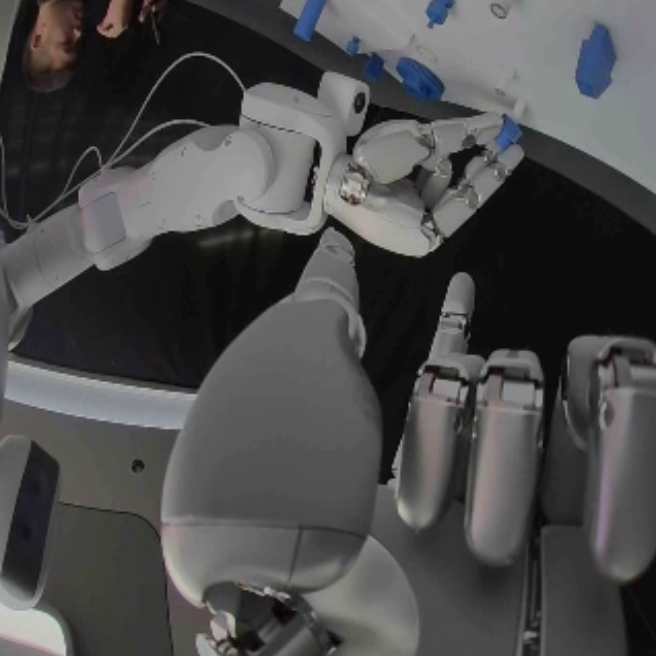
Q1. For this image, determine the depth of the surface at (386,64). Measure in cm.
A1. 30.1 cm

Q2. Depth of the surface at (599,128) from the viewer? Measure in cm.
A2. 11.2 cm

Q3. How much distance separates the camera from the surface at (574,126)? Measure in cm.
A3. 13.6 cm

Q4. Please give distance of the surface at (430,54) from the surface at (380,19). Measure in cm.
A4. 6.1 cm

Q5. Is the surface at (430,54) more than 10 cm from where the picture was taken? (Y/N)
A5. Y

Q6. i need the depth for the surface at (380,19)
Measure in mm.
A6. 179 mm

